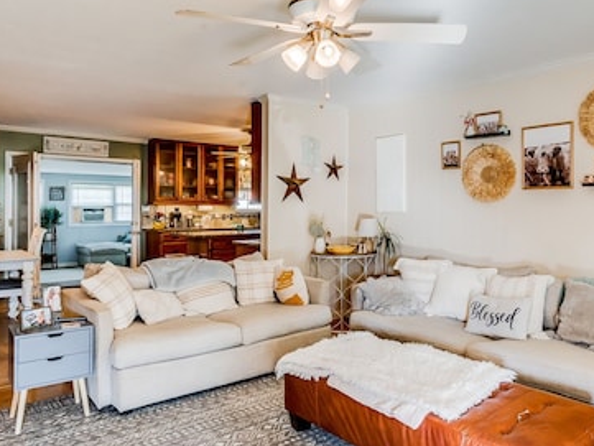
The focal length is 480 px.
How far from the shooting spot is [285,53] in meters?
2.41

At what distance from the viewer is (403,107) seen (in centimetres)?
488

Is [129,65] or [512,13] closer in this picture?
[512,13]

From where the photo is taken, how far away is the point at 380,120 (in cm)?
511

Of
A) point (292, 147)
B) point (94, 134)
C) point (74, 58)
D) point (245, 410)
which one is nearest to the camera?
point (245, 410)

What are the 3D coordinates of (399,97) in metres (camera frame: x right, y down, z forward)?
(1.08, -1.31, 4.88)

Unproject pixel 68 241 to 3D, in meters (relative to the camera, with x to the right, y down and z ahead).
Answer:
(-4.73, 0.35, 10.48)

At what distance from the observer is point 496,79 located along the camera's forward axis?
4012mm

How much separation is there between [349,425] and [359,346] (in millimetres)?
549

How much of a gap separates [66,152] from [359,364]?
663 centimetres

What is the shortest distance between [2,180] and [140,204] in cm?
193

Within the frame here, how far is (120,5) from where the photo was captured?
2.73m

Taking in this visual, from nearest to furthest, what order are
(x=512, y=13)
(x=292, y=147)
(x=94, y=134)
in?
(x=512, y=13) → (x=292, y=147) → (x=94, y=134)

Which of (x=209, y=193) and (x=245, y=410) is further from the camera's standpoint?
(x=209, y=193)

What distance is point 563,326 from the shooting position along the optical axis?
3010 millimetres

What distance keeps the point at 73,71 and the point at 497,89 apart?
3.65m

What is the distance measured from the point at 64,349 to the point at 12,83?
2844 mm

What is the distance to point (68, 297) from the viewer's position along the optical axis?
145 inches

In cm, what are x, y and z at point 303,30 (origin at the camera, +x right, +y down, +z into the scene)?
(4, -93, 226)

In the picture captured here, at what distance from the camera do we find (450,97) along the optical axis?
4461 mm

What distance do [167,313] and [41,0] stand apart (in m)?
2.15

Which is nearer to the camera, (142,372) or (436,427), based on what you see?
(436,427)

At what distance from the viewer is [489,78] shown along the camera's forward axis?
4.01m
